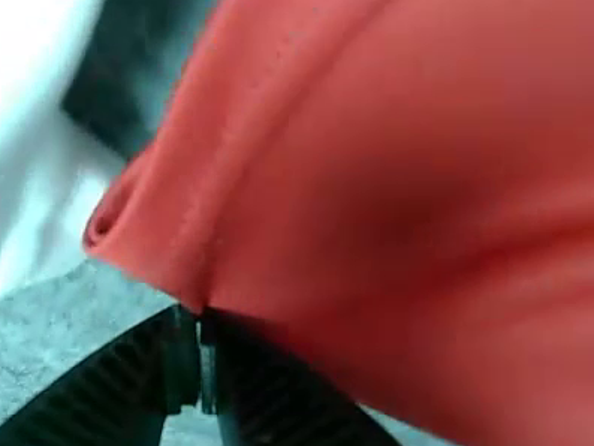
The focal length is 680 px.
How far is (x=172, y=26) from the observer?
103mm

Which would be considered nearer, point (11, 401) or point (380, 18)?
point (380, 18)

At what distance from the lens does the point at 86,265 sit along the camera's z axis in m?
0.133

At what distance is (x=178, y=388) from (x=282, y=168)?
0.042m

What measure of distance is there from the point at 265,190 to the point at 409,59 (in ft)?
0.102

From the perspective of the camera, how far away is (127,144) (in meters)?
0.115

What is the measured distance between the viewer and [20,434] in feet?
0.299

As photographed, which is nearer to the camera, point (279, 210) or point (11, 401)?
point (279, 210)

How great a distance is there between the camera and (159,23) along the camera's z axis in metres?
0.102

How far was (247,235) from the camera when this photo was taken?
0.392ft

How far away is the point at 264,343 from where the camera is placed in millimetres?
116

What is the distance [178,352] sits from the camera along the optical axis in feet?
0.375

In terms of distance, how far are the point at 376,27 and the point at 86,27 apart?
43mm

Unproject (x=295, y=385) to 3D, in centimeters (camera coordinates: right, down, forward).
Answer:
(0.0, 2.5, 10.6)

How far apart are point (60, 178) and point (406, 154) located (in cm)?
5.5

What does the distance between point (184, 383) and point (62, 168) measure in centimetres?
4.2

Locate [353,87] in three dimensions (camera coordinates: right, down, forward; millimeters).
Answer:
(8, -20, 104)

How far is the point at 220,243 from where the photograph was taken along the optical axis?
4.70 inches

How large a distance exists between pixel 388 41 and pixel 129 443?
0.222ft

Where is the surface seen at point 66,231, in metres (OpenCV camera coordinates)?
(-0.039, 0.001, 0.111)
